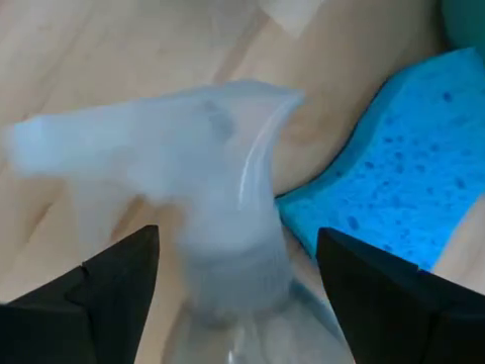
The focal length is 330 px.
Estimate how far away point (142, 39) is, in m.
0.124
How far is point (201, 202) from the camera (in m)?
0.132
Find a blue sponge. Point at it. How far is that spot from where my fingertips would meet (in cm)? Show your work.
Where the fingertips would meet: pixel (240, 239), depth ≈ 10.9 cm
Blue sponge: pixel (433, 150), depth ≈ 13.5 cm
Ahead = object depth − fingertip depth = 13.5 − 10.9 = 2.6 cm
Right of the fingertips ≈ 8.3 cm
Down from the fingertips ≈ -3.2 cm
Distance = √(ahead² + right² + down²) = √(2.6² + 8.3² + (-3.2)²) = 9.3 cm
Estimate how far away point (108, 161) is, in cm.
12.5
